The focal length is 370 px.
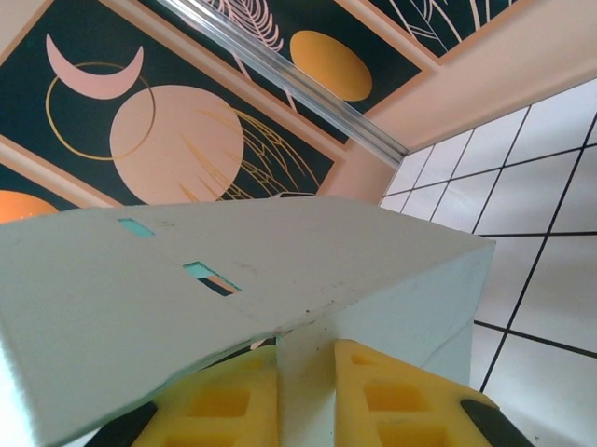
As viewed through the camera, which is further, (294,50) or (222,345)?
(294,50)

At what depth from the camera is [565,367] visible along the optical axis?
0.875ft

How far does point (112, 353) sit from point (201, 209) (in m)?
0.100

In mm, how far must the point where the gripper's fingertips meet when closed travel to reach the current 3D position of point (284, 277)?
22

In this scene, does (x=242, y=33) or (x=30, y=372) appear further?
(x=242, y=33)

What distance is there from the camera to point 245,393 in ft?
0.225

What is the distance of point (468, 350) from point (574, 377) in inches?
5.77

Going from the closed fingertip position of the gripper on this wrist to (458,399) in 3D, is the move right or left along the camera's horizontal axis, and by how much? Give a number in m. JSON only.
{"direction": "right", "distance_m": 0.026}

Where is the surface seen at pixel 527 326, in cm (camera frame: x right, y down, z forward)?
(19.6, 8.5, 31.2)

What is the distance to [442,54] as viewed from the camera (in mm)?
528

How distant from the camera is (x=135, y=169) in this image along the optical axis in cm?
69.8

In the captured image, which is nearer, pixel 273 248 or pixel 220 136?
pixel 273 248

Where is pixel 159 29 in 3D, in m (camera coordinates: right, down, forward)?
(-0.270, -0.388, 0.714)

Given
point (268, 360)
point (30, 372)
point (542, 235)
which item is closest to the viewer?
point (30, 372)

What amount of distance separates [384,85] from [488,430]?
26.87 inches

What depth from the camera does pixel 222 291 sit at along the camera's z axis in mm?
89

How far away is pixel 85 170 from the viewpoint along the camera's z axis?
0.673m

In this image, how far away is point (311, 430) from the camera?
89 millimetres

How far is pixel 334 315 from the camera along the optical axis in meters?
0.086

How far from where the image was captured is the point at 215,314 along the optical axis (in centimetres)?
7.7

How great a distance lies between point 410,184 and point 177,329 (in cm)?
64.5

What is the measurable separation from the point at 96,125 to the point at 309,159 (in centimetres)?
41.7

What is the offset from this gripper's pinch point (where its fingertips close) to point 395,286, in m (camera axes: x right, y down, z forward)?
(0.026, -0.017, 0.012)

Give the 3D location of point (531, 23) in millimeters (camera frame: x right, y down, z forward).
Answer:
(269, -235, 421)

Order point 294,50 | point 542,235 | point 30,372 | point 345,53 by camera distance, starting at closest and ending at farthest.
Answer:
1. point 30,372
2. point 542,235
3. point 345,53
4. point 294,50

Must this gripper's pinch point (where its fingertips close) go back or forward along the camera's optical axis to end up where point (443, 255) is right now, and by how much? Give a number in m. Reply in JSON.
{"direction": "forward", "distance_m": 0.045}

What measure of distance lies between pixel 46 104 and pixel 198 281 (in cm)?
74.9
